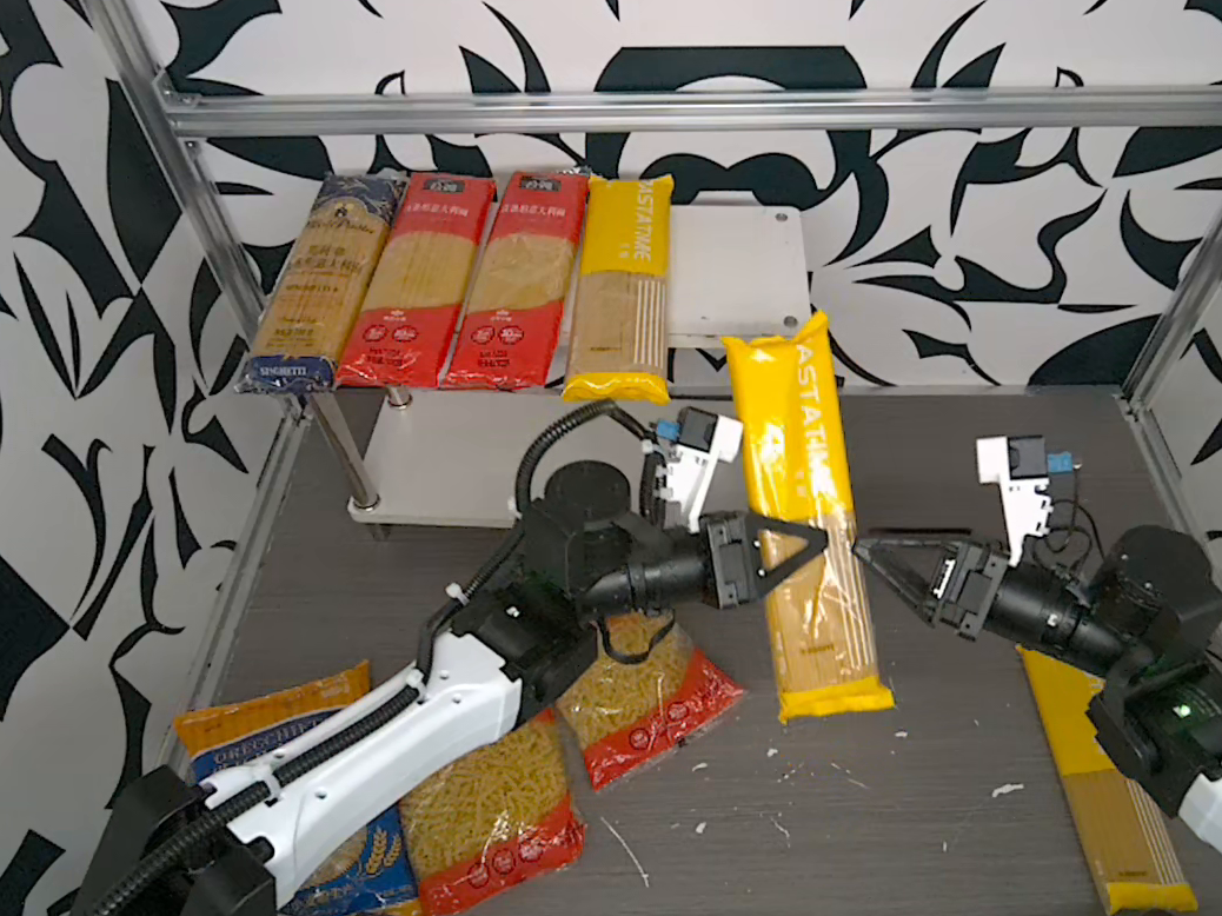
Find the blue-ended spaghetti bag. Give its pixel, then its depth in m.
(316, 294), 0.801 m
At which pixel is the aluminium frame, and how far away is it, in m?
(201, 112), 0.946 m
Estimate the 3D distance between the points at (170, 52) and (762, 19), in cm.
61.2
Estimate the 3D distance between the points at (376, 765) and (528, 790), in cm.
39.2
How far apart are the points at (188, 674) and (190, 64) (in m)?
0.67
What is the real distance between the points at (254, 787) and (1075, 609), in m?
0.51
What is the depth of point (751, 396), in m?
0.68
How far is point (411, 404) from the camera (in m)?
1.14
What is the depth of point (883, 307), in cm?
118.9
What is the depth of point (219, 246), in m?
1.07
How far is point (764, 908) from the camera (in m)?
0.82
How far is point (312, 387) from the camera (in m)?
0.74
